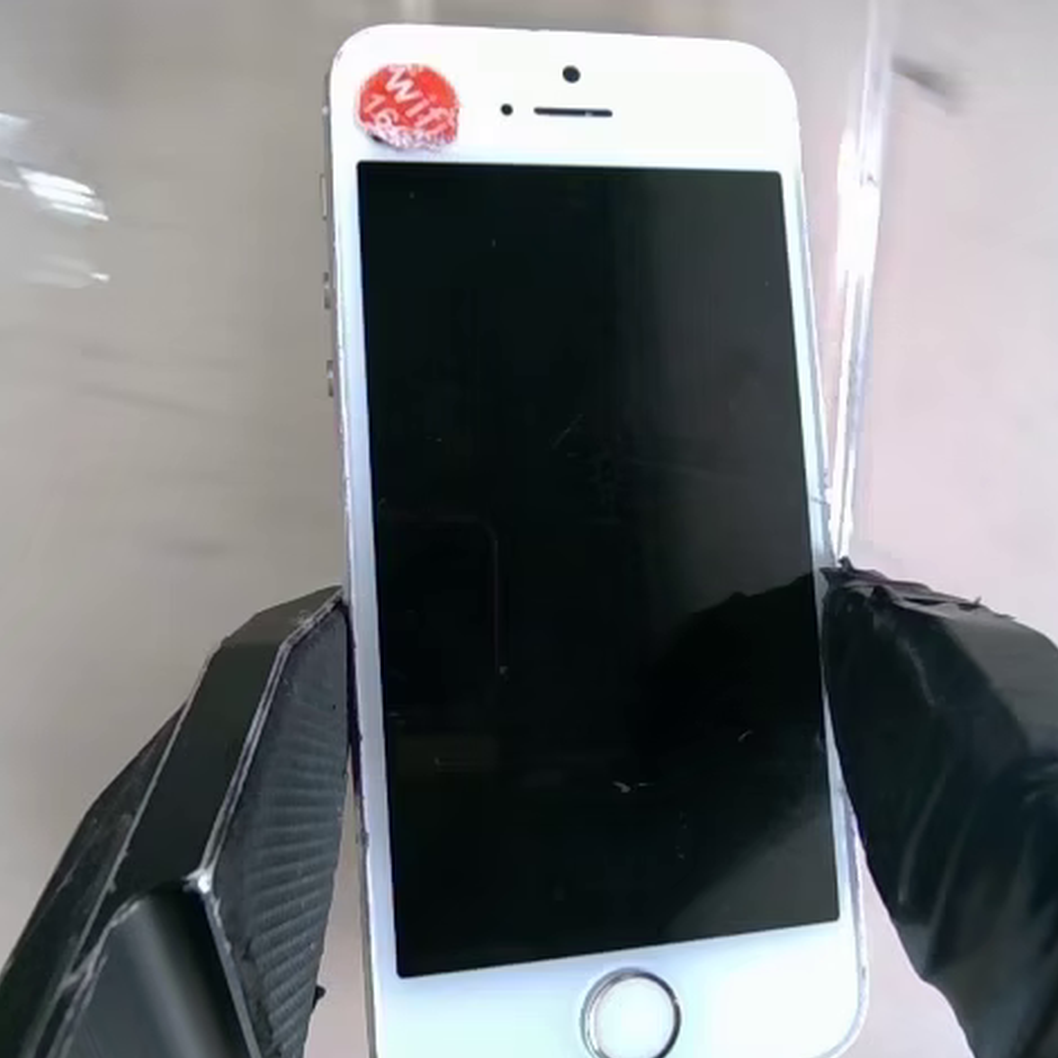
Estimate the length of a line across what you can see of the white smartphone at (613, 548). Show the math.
Actual span ≈ 5.4 cm
Opposite edges: (349, 564), (823, 537)
Apparent span = √((823 - 349)² + (564 - 537)²) = 475 px
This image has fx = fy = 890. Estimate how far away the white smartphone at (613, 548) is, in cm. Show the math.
Distance = focal length · actual span / apparent span = 890 · 5.4 / 475 = 10.1 cm
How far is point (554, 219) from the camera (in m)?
0.103
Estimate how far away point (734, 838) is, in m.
0.097
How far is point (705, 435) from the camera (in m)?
0.102
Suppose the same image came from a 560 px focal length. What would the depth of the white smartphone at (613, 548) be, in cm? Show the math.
Distance = focal length · actual span / apparent span = 560 · 5.4 / 475 = 6.4 cm
